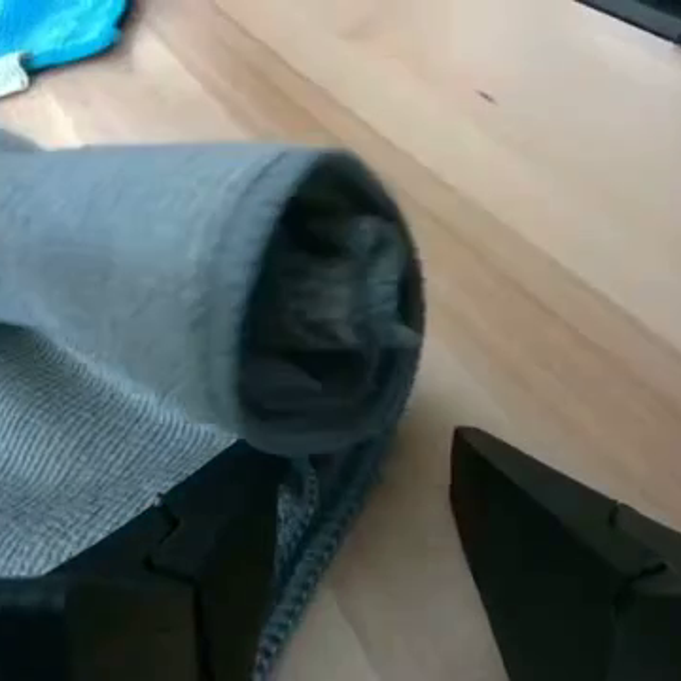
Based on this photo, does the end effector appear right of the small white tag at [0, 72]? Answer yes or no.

yes

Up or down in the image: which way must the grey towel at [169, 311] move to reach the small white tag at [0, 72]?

up

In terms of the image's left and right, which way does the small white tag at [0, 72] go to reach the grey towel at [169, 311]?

right

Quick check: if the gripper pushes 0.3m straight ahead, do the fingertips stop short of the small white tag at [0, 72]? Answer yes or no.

no

